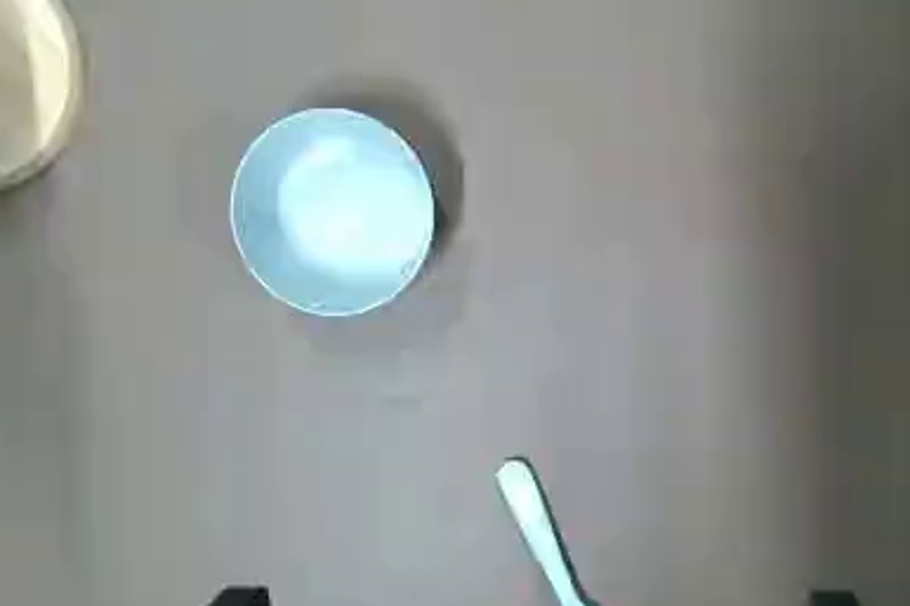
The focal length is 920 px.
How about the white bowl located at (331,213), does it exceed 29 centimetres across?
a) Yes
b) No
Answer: b
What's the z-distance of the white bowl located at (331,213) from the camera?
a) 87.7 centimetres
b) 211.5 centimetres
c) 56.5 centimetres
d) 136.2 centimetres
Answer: c
